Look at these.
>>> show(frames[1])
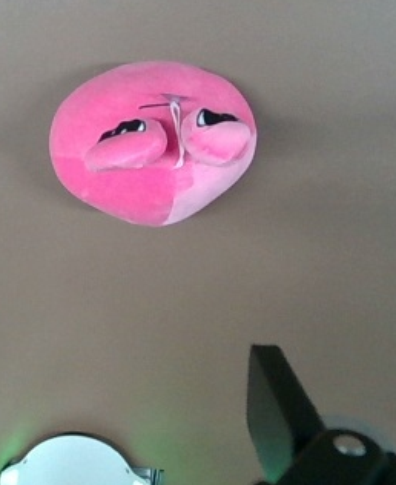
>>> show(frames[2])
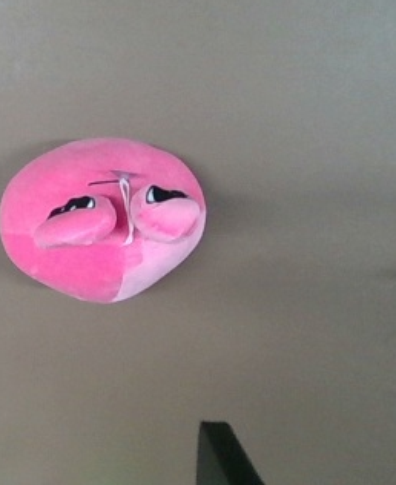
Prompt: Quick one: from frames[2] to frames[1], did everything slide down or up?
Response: Up

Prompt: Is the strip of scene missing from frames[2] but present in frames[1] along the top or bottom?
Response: Bottom

